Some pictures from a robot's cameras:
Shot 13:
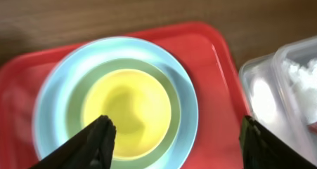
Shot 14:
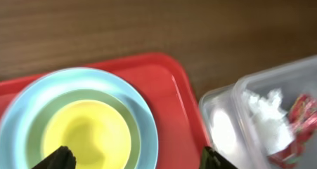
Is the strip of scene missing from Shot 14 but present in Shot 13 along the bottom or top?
Bottom
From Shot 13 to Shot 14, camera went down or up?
Up
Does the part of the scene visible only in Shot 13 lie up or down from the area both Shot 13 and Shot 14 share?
Down
